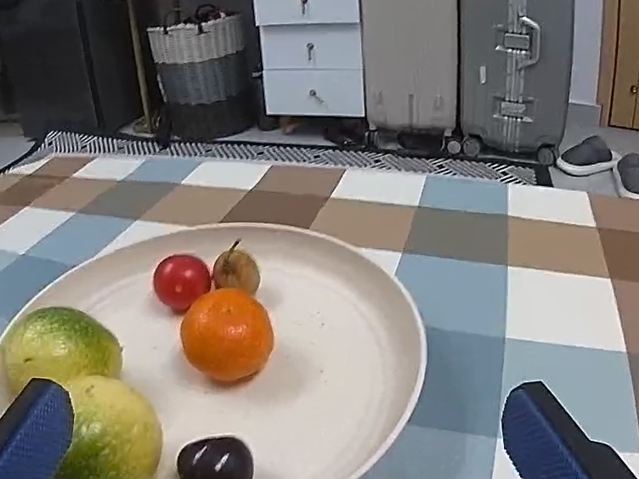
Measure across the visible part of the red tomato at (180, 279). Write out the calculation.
Actual size ≈ 3.0 cm
Opposite edges: (159, 298), (202, 261)
Apparent size = √((202 - 159)² + (298 - 261)²) = 57 px
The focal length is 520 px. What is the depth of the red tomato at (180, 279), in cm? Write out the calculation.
Distance = focal length × actual size / apparent size = 520 × 3.0 / 57 = 27.4 cm
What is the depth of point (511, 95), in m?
1.41
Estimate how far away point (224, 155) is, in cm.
171.4
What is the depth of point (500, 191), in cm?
37.2
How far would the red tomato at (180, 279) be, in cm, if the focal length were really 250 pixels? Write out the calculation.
Distance = focal length × actual size / apparent size = 250 × 3.0 / 57 = 13.2 cm
